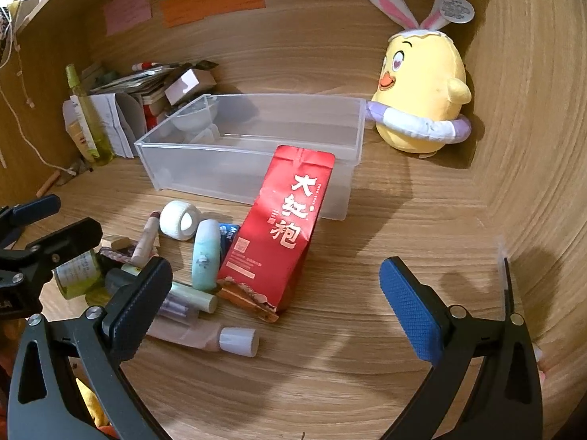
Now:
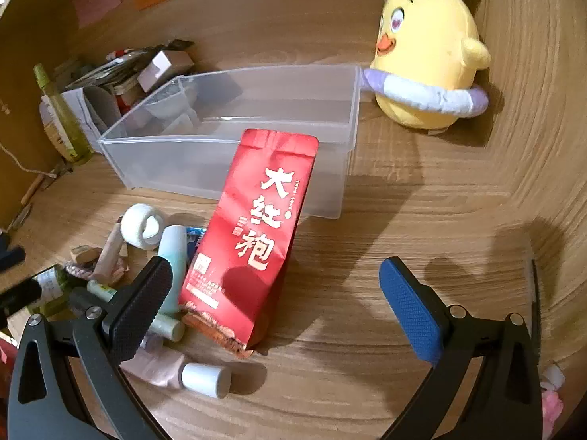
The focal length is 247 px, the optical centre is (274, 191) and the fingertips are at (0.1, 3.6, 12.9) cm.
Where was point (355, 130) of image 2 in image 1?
[360, 151]
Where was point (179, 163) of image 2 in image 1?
[207, 170]
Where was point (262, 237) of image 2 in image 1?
[291, 225]
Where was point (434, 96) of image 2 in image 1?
[423, 126]
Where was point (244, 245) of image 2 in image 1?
[277, 231]
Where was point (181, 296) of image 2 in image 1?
[220, 272]
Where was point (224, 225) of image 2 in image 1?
[259, 216]
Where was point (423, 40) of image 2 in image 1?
[418, 79]
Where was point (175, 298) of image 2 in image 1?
[213, 276]
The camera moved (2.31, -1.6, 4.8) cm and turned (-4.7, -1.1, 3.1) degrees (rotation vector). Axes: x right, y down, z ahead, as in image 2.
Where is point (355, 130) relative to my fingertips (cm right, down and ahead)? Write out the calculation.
Match in image 1: (360, 151)
Lens distortion: small
Corrected for the turn = (360, 151) rotated by (4.7, 1.1, -3.1) degrees = (364, 125)
Shift in x = 364 - 355 = 9 px, too small to triangulate
Depth by eye ≈ 14.8 cm
Right of the camera ≈ 5.2 cm
Down from the camera ≈ -3.8 cm
Offset = (right, down, depth) - fingertips = (5.2, -3.8, 14.8) - (0.1, 3.6, 12.9) = (5.1, -7.4, 1.9) cm
Would the fingertips close on that exact spot? no
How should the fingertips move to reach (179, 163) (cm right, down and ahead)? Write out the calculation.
Match in image 1: (207, 170)
Lens distortion: too large to triangulate
Depth by eye ≈ 20.2 cm
Right of the camera ≈ -8.3 cm
Down from the camera ≈ -2.4 cm
Offset = (right, down, depth) - fingertips = (-8.3, -2.4, 20.2) - (0.1, 3.6, 12.9) = (-8.4, -6.0, 7.3) cm
Would the fingertips close on that exact spot? no
